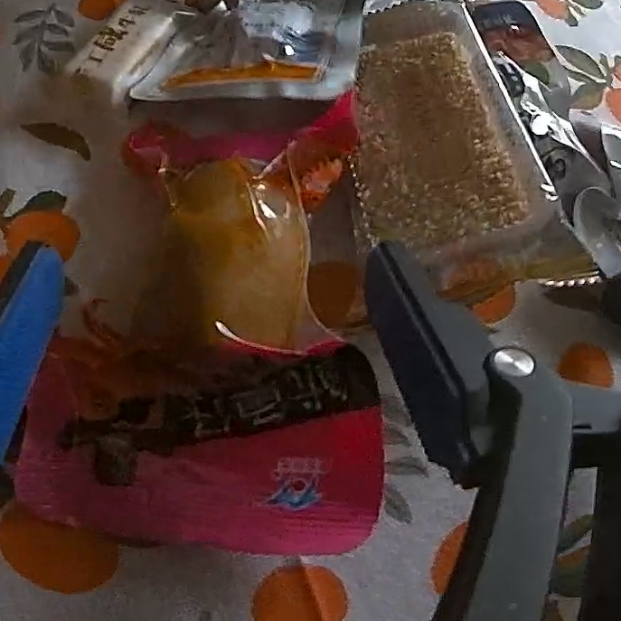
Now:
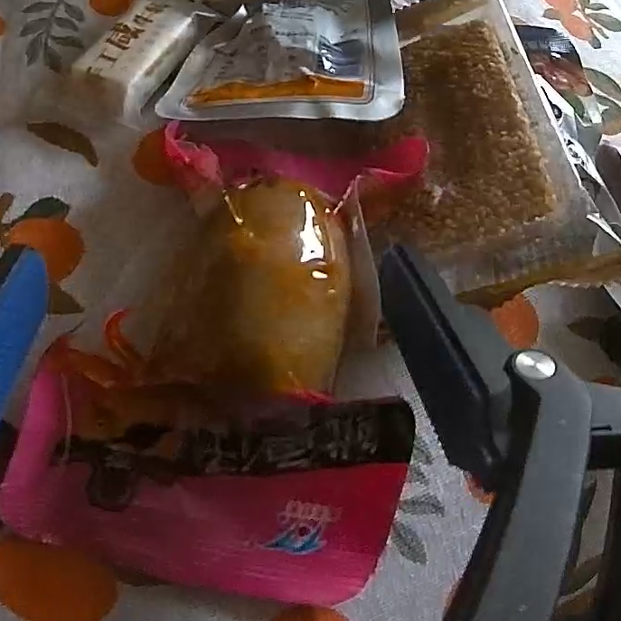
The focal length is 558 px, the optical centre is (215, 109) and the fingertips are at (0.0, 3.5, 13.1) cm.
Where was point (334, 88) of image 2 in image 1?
[289, 71]
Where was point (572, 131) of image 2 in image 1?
[540, 100]
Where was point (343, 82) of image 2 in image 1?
[299, 67]
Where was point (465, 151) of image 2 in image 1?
[439, 155]
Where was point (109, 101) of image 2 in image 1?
[98, 99]
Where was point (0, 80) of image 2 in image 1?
out of view
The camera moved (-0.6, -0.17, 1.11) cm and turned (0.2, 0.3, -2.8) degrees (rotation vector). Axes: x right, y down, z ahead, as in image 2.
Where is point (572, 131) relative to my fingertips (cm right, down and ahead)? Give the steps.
Same point in image 1: (540, 100)
Lens distortion: too large to triangulate
Depth by eye ≈ 14.7 cm
Right of the camera ≈ 11.1 cm
Down from the camera ≈ 0.7 cm
Offset = (right, down, depth) - fingertips = (11.1, 0.7, 14.7) - (0.0, 3.5, 13.1) = (11.1, -2.8, 1.6) cm
If I closed now, would that point be between the fingertips? no
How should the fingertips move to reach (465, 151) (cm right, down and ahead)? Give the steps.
Same point in image 1: (439, 155)
Lens distortion: too large to triangulate
Depth by eye ≈ 12.7 cm
Right of the camera ≈ 6.1 cm
Down from the camera ≈ 1.0 cm
Offset = (right, down, depth) - fingertips = (6.1, 1.0, 12.7) - (0.0, 3.5, 13.1) = (6.1, -2.5, -0.4) cm
If I closed now, would that point be between the fingertips? no
